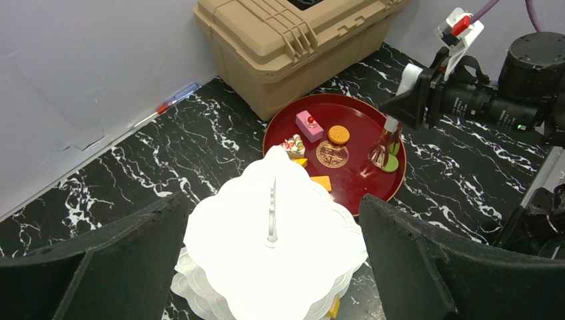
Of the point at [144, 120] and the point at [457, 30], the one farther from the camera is the point at [144, 120].
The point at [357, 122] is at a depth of 67.3 centimetres.
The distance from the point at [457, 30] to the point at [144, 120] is 62.1 centimetres.
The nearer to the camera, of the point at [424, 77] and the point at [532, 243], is the point at [424, 77].
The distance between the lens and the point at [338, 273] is 26.7 centimetres.
